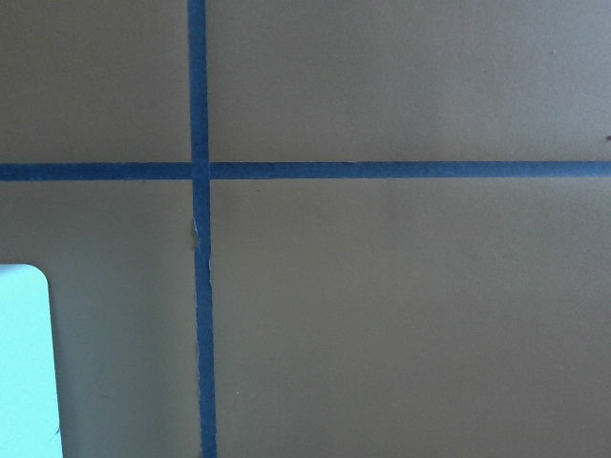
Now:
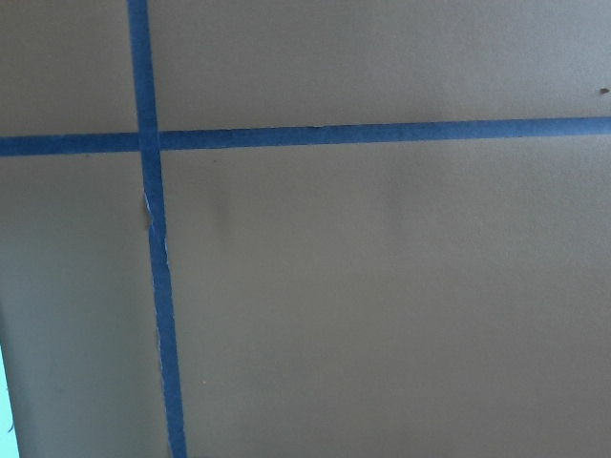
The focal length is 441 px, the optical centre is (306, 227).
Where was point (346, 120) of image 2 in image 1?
[377, 157]
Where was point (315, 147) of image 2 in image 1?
[348, 180]
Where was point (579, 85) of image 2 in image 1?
[587, 132]
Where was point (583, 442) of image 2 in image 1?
out of view
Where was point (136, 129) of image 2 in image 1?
[189, 159]
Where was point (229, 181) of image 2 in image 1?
[270, 209]
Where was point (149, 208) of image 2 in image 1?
[197, 231]
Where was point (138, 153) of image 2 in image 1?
[190, 181]
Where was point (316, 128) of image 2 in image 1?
[350, 163]
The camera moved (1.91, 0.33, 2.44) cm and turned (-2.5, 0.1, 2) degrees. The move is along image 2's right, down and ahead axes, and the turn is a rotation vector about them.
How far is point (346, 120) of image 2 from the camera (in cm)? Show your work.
In image 1: (377, 157)
Lens distortion: small
With the camera's turn undone = (377, 157) rotated by (2.5, -0.1, -2) degrees = (374, 135)
Shift in x = 374 - 346 = 28 px
Pixels from centre = 374 - 306 = 68 px
Depth = (focal length * move right - pixels from centre * move ahead) / shift = (441 * 1.91 - 68 * 2.44) / 28 = (842.31 - 165.92) / 28 = 676.39 / 28 = 24.2 cm
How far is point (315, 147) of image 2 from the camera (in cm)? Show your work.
In image 1: (348, 180)
Lens distortion: small
With the camera's turn undone = (348, 180) rotated by (2.5, -0.1, -2) degrees = (345, 159)
Shift in x = 345 - 315 = 30 px
Pixels from centre = 345 - 306 = 39 px
Depth = (focal length * move right - pixels from centre * move ahead) / shift = (441 * 1.91 - 39 * 2.44) / 30 = (842.31 - 95.16) / 30 = 747.15 / 30 = 24.9 cm
